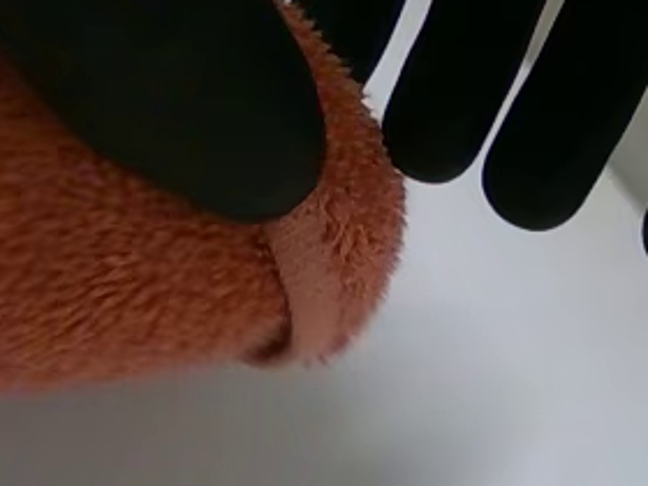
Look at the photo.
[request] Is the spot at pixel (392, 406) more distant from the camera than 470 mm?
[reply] No
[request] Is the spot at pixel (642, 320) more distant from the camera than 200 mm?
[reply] Yes
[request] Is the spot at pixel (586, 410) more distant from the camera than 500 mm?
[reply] No
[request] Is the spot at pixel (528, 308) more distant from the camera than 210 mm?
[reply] Yes
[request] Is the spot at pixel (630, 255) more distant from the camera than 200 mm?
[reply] Yes
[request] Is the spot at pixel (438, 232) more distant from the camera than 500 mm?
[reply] No
